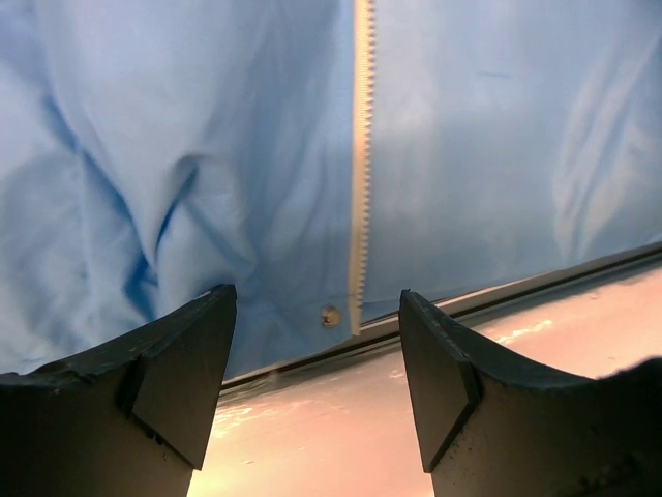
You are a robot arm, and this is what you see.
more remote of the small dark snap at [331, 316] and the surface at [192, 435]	the small dark snap at [331, 316]
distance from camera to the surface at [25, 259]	150 millimetres
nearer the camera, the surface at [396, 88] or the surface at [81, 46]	the surface at [81, 46]
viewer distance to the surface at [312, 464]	216 millimetres
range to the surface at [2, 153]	144 millimetres
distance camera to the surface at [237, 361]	167 millimetres
